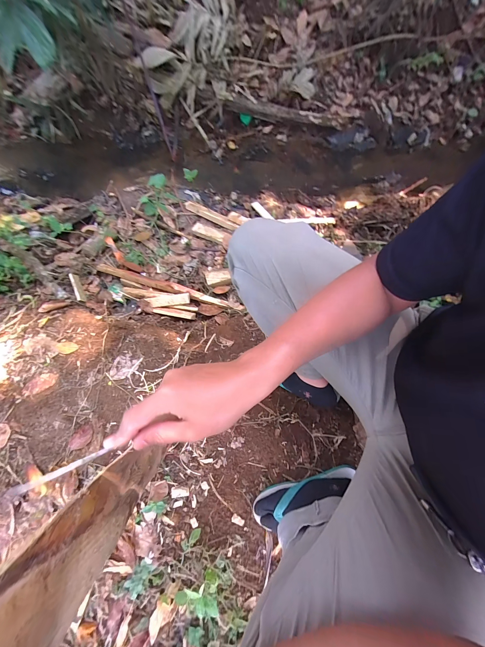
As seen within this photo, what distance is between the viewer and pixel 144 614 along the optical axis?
598 mm

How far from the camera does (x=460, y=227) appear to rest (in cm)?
22.4

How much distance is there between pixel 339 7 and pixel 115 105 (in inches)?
62.79

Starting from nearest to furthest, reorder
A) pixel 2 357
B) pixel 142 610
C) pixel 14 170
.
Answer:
pixel 142 610
pixel 2 357
pixel 14 170

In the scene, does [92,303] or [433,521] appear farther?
[92,303]

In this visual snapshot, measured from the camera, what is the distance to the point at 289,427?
0.659m

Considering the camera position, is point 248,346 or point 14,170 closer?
point 248,346

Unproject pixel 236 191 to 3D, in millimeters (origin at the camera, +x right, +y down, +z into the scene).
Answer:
(-39, -840, 1561)

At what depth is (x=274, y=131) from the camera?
1.754m

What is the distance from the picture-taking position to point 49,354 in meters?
0.787

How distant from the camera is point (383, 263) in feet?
1.020

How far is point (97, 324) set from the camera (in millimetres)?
861

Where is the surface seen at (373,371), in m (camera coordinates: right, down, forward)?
(0.218, 0.080, 0.406)

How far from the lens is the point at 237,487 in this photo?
0.621m

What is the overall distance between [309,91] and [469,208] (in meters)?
2.022

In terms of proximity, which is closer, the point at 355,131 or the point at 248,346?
the point at 248,346

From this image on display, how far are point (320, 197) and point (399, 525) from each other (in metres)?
1.592

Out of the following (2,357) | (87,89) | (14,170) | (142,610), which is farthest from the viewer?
(87,89)

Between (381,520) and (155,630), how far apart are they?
673 millimetres

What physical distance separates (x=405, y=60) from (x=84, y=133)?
215.5cm

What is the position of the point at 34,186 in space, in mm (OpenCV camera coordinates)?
(-1358, -895, 1595)

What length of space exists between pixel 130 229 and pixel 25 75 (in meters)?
1.739

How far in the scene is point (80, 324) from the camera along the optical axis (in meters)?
0.847
